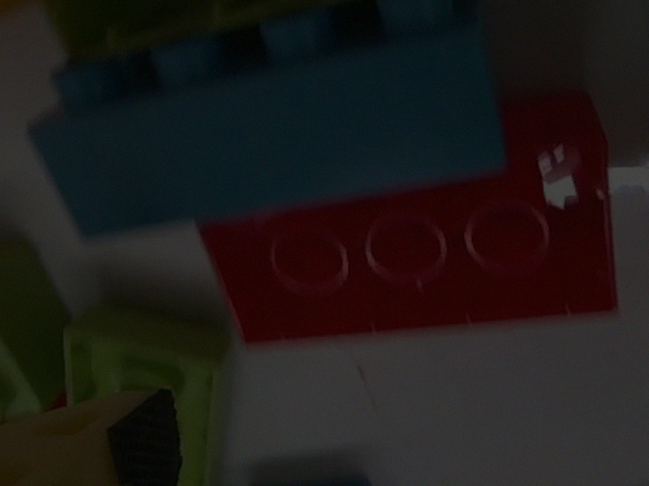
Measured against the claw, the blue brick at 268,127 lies left.
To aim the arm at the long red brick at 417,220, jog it 0.1 cm left and 1.8 cm up.
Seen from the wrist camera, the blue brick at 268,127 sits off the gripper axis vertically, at 3.8 cm up.
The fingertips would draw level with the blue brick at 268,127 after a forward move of 1.5 cm.
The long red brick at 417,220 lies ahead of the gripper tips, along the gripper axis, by 2.5 cm.
